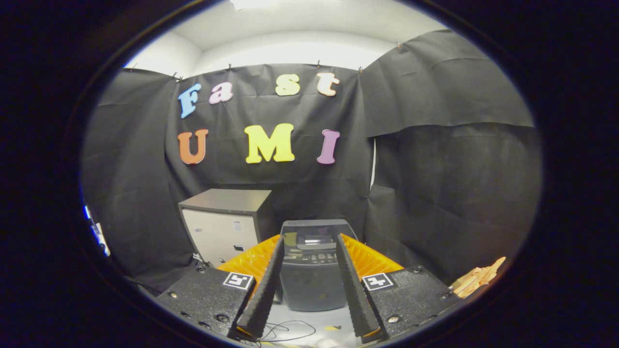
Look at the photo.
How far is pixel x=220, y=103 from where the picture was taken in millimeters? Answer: 394
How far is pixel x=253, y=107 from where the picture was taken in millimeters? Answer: 416
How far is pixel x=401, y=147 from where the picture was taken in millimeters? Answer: 498
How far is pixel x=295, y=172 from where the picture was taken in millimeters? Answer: 493
